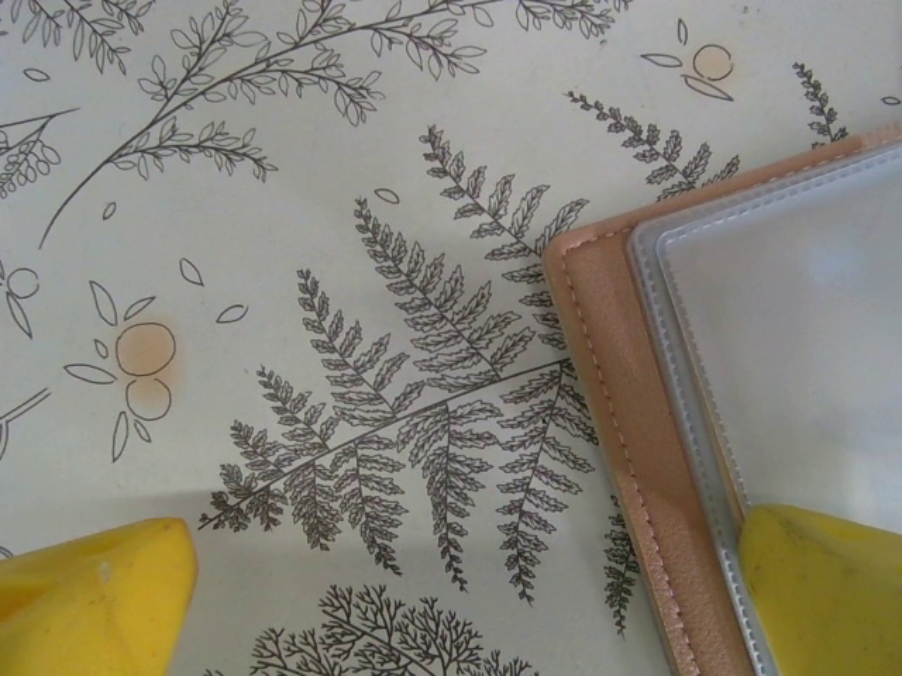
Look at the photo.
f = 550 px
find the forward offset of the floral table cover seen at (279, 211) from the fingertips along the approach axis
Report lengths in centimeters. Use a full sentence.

In the pointing direction, the distance still to close between the jaws and the floral table cover seen at (279, 211) is 4.1 centimeters.

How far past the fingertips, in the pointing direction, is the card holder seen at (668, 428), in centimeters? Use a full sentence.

Along the tool axis, the card holder seen at (668, 428) sits beyond the tool tip by 1.2 centimeters.

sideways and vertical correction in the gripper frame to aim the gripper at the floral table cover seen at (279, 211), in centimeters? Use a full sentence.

Aligning the claw with the floral table cover seen at (279, 211) in the end effector's frame takes 3.7 centimeters to the left and 4.7 centimeters up.

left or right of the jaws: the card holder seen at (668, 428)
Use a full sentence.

From the hand's current position, the card holder seen at (668, 428) is to the right.

